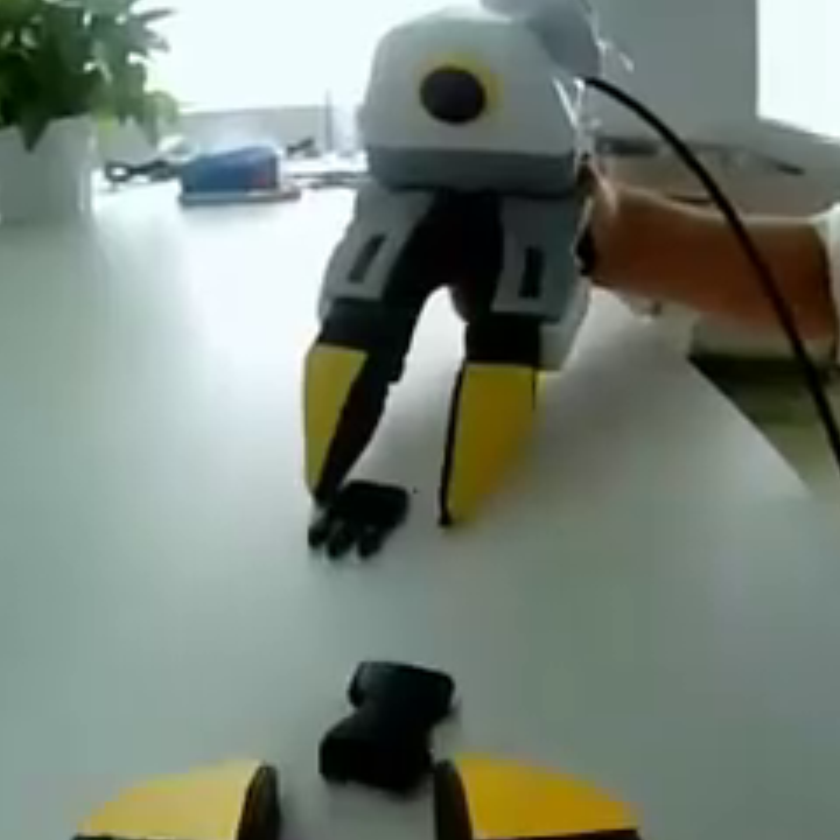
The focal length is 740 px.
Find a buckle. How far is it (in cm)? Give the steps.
Location: (358, 523)
Endpoints: (313, 519), (404, 519)
Size in the image = 404 - 313 = 91 px
Physical size ~ 2.7 cm
Distance = focal length * physical size / size in the image = 740 * 2.7 / 91 = 22.0 cm
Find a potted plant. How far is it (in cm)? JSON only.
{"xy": [40, 75], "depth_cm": 80.8}
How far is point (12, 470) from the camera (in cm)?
25.7
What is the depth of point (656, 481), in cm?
23.6
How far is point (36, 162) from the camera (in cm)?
85.4
